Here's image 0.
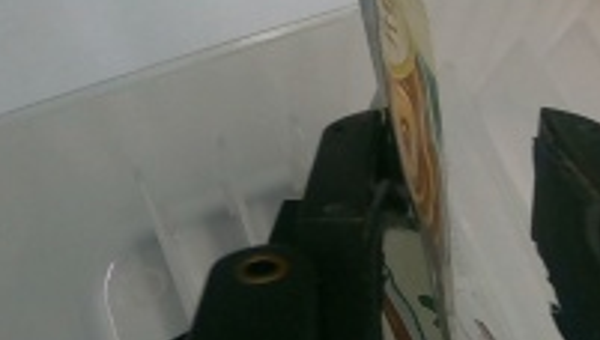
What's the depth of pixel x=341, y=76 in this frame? The depth is 7.7 inches.
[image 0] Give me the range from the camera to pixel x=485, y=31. Around 8.1 inches.
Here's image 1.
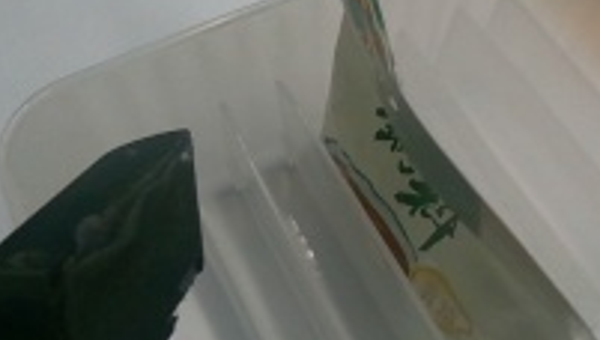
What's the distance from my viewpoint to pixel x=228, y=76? Close to 9.2 inches.
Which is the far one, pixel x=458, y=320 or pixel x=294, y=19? I think pixel x=294, y=19.
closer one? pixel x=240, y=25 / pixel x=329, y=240 Pixel x=240, y=25 is nearer the lens.
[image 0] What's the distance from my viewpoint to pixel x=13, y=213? It's roughly 7.2 inches from the lens.
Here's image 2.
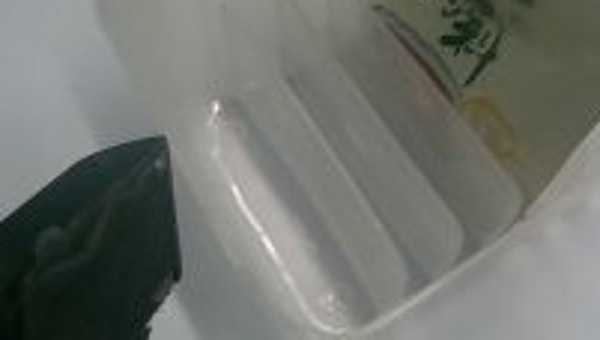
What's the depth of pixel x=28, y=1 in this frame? Roughly 13.3 inches from the viewpoint.
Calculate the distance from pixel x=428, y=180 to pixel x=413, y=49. Somewhere around 2.6 inches.
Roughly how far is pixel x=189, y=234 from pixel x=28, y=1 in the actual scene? Estimated: 6.1 inches.
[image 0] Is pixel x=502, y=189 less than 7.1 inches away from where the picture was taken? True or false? false
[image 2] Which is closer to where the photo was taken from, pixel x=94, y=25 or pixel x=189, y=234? Pretty sure it's pixel x=189, y=234.
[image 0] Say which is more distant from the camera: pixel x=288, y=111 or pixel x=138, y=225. Looks like pixel x=138, y=225.
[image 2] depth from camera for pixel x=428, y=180 The depth is 10.9 inches.
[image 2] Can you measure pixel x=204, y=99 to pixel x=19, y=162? 3.2 inches
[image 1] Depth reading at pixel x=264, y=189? I'd estimate 9.9 inches.
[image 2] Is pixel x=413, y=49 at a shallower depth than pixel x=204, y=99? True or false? true
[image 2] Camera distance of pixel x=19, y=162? That's 11.6 inches.
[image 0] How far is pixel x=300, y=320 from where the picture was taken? That's 2.6 inches.
